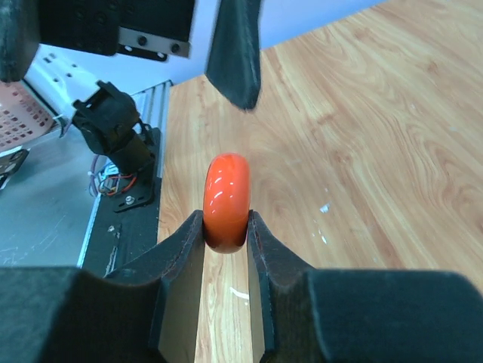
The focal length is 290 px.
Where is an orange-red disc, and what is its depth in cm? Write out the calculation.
Pixel: (227, 187)
Opposite edges: (226, 153), (226, 252)
Span in pixels = 252 - 153 = 99 px
True span ≈ 4.6 cm
Depth = focal length × true span / span in pixels = 290 × 4.6 / 99 = 13.5 cm
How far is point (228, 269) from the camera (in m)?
0.339
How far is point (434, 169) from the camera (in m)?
0.335
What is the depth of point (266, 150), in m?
0.453
